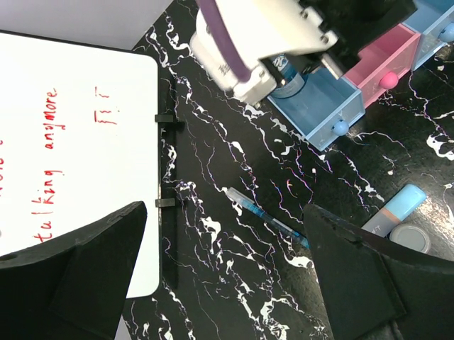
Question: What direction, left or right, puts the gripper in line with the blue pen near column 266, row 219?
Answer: right

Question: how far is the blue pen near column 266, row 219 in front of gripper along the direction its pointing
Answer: Roughly 0.118 m.

